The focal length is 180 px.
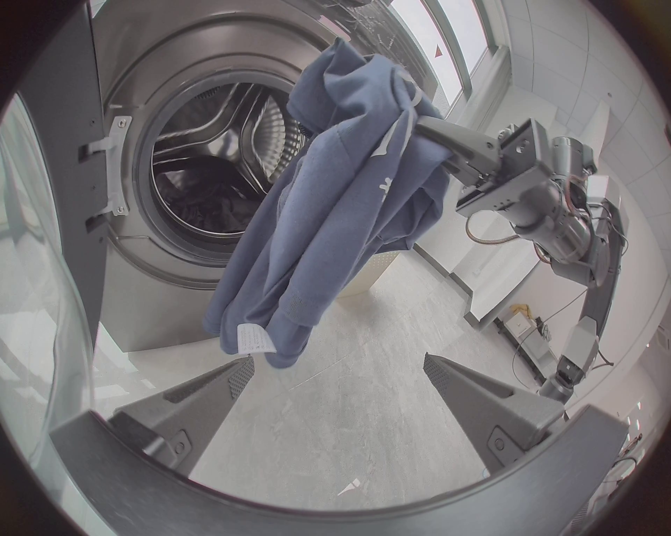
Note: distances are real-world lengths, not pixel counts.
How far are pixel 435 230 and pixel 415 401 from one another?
2.177 m

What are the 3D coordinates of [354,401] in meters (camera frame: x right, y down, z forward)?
(0.063, 0.443, 0.510)

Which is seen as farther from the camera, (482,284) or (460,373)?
(482,284)

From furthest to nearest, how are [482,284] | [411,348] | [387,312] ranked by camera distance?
[482,284] > [387,312] > [411,348]

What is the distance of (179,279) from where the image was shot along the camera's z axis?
0.890 ft

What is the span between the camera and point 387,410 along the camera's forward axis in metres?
0.525

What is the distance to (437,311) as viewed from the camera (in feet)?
4.305

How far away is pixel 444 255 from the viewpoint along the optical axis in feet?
7.270

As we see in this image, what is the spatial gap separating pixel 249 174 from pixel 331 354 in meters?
0.660

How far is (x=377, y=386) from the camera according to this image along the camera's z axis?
59.0 cm

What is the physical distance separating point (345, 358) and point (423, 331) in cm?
63.3

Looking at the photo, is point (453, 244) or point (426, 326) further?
point (453, 244)

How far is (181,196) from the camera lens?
358mm

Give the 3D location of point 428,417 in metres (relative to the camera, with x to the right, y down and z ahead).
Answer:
(0.379, 0.613, 0.551)

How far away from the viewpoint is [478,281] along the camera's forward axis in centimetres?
207.0

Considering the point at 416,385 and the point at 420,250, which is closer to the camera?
the point at 416,385

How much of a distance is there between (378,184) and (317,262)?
65mm

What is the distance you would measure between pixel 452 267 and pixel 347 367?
220.3cm

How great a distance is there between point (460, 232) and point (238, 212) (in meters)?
2.486

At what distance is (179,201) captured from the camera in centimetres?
34.4

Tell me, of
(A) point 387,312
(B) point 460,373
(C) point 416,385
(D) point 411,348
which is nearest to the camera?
(B) point 460,373

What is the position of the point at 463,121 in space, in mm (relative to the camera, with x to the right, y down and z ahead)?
(1315, -1496, 1289)

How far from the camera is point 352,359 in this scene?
643mm
